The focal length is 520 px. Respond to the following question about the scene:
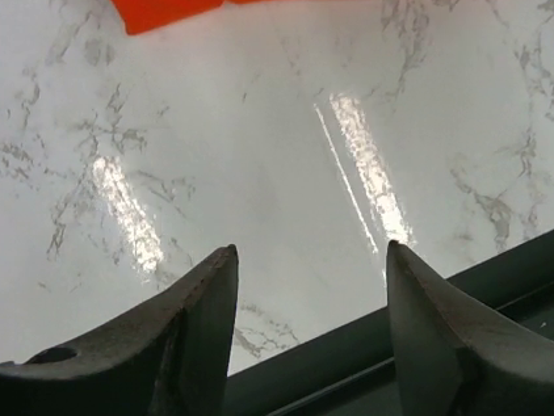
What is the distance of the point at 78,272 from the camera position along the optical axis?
25.1 cm

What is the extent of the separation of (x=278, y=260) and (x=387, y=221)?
2.30 inches

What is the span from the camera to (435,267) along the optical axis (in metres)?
0.265

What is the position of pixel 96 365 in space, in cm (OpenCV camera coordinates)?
(-2.4, 2.1, 7.2)

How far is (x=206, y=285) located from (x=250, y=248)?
14.2cm

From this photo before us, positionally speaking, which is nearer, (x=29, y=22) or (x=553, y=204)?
(x=29, y=22)

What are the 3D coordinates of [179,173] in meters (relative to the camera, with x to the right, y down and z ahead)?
(-0.046, -0.016, 0.247)

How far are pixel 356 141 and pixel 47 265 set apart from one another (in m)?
0.158

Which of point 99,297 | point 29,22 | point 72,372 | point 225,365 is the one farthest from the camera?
point 99,297

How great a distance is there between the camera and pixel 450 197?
0.259 m

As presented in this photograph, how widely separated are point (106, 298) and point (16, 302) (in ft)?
0.135

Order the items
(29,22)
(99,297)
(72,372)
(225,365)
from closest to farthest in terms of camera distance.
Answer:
(72,372)
(225,365)
(29,22)
(99,297)

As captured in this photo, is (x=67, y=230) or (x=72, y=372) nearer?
(x=72, y=372)

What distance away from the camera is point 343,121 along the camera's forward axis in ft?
0.815

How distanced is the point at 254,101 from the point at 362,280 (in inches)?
4.13

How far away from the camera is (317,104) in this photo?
0.807ft

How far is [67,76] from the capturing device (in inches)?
9.28

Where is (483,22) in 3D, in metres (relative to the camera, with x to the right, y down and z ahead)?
(0.103, -0.092, 0.245)

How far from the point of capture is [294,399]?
0.275m

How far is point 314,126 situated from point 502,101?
9.8 centimetres

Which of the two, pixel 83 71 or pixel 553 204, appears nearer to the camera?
pixel 83 71

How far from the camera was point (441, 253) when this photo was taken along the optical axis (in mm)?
264

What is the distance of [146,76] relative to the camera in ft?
0.781
